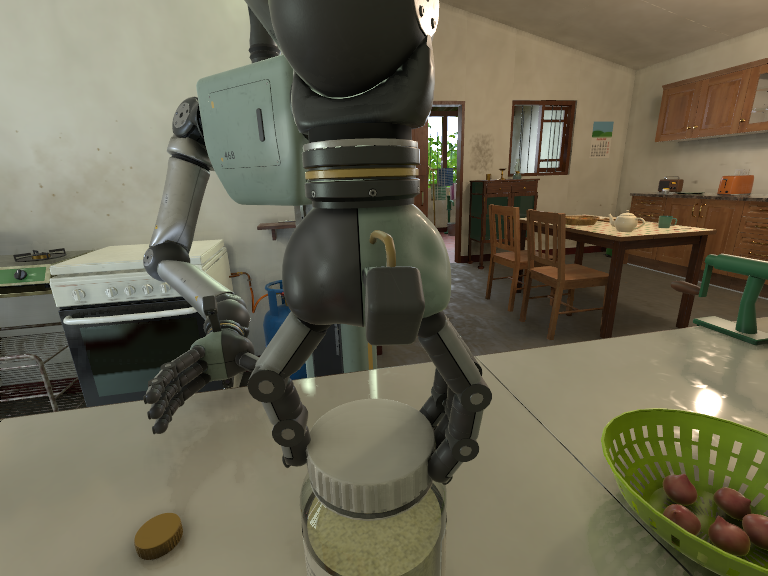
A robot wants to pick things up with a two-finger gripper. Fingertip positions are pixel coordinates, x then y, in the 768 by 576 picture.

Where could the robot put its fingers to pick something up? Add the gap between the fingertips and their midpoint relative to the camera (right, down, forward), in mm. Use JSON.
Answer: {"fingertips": [[122, 559], [194, 520]], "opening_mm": 62, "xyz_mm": [-217, 243, 358]}

